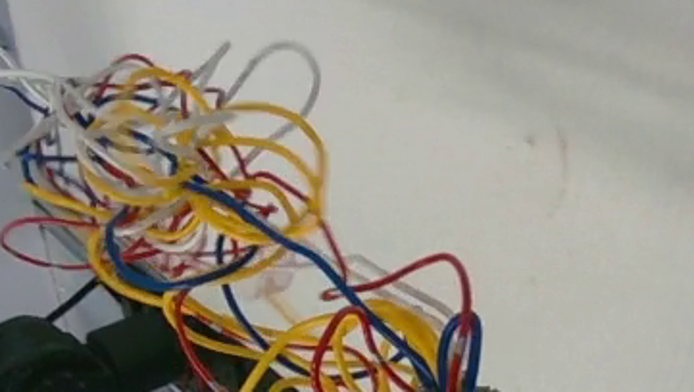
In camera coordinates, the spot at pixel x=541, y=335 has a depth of thirty-four centimetres.
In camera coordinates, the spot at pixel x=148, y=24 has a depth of fifty-six centimetres.
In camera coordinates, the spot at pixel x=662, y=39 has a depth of twenty-six centimetres.
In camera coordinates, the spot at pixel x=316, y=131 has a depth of forty-four centimetres.
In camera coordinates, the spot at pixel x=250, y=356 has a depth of fifty-eight centimetres.
